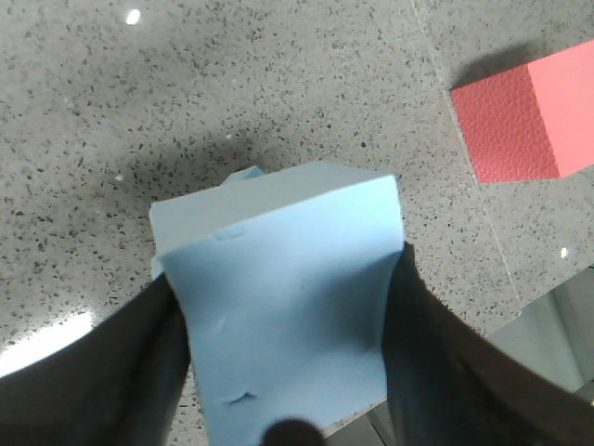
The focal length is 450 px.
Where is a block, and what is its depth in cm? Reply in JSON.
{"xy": [526, 116], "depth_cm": 23.2}
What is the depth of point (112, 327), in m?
0.085
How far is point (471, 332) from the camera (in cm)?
8.7
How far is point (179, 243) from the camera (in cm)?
10.0
